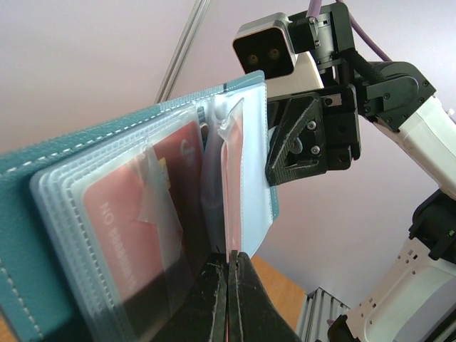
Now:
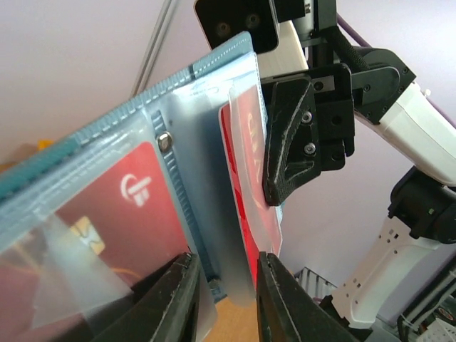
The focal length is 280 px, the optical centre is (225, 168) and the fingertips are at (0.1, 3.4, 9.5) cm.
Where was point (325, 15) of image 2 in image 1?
[343, 40]
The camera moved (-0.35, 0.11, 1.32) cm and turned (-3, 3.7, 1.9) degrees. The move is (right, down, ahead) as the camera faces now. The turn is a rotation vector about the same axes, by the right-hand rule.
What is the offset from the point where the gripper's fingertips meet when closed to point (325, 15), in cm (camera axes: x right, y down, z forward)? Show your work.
Match in image 1: (343, 40)
Lens distortion: small
Without the rotation = (343, 40) rotated by (3, -3.7, -1.9) degrees = (320, 22)
Disparity in y = 22 − 15 = 7 px, too small to triangulate
Depth ≈ 23.3 cm
Right of the camera ≈ 8.4 cm
Down from the camera ≈ -12.9 cm
From the fingertips = (right, down, depth) − fingertips = (8.4, -12.9, 23.3) − (0.1, 3.4, 9.5) = (8.3, -16.3, 13.8) cm
Would the fingertips close on that exact spot? no
